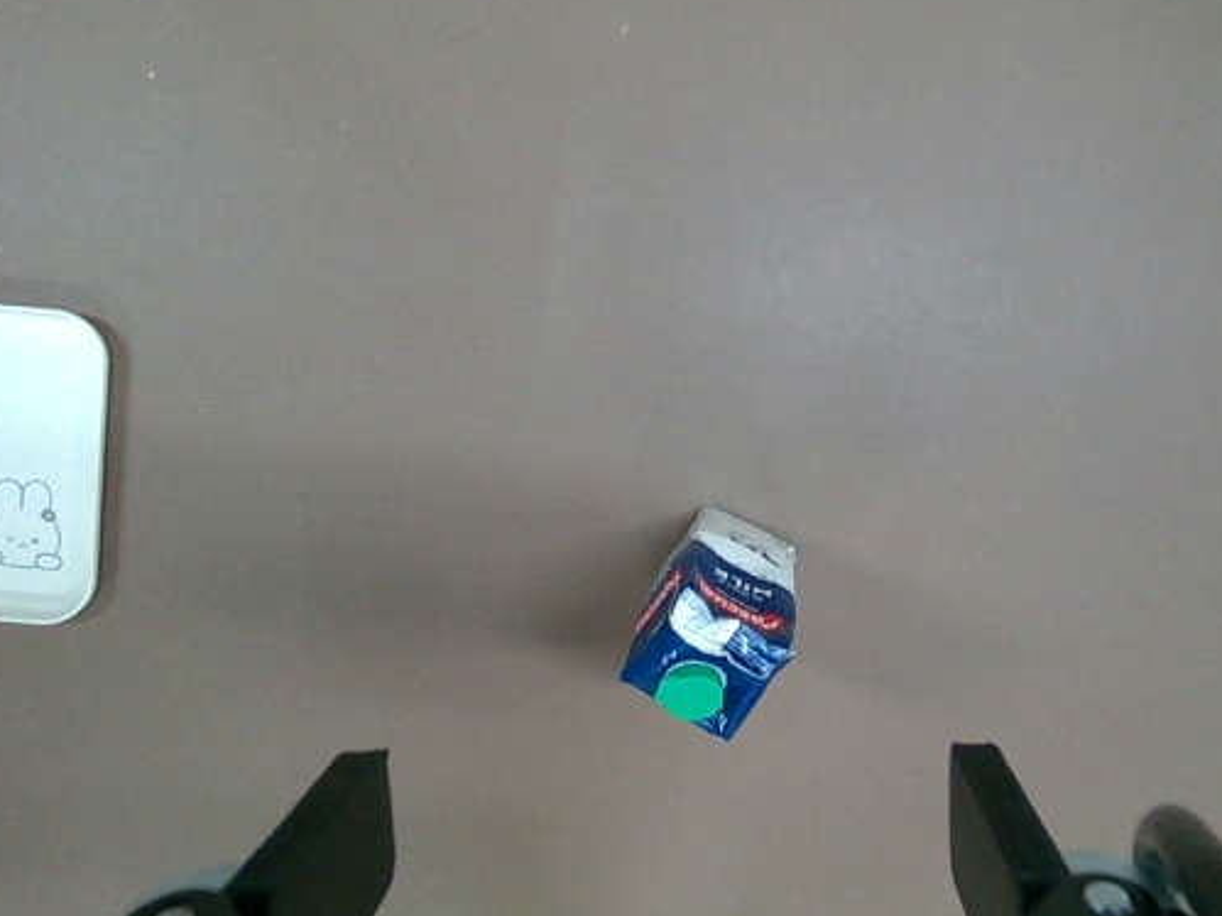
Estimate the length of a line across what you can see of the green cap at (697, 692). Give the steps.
True size ≈ 3.3 cm
Edge pixels: (664, 676), (721, 704)
Size in pixels = √((721 − 664)² + (704 − 676)²) = 64 px
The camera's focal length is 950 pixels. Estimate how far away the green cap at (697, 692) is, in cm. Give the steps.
Distance from the camera = focal length × true size ÷ size in pixels = 950 × 3.3 ÷ 64 = 49.0 cm
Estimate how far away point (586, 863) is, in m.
0.69
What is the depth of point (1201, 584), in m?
0.69
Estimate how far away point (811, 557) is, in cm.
68.2
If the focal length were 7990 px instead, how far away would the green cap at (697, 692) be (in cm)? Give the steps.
Distance from the camera = focal length × true size ÷ size in pixels = 7990 × 3.3 ÷ 64 = 412.0 cm
